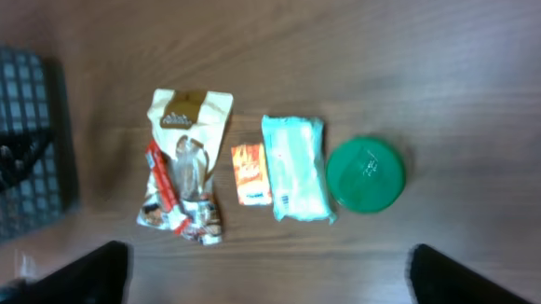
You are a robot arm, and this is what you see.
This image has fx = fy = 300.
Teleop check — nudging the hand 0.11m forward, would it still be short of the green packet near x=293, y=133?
yes

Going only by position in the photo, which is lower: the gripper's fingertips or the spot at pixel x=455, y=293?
the spot at pixel x=455, y=293

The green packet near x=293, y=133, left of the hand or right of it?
right

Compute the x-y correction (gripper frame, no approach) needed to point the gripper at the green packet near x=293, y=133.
0.024m to the right, 0.056m down

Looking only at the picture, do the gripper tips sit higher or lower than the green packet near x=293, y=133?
lower

